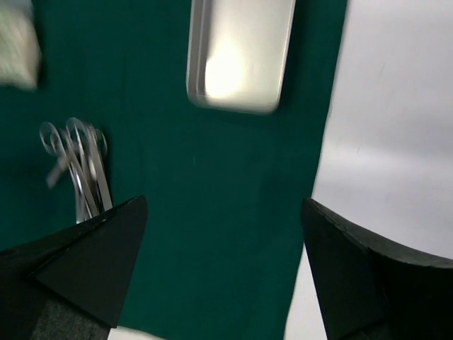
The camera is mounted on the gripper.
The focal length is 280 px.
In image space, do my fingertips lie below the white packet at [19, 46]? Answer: Yes.
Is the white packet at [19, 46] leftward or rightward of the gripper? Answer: From what I can see, left.
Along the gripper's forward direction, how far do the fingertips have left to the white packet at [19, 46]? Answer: Something like 214 millimeters.
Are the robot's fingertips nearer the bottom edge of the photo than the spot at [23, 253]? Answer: No.
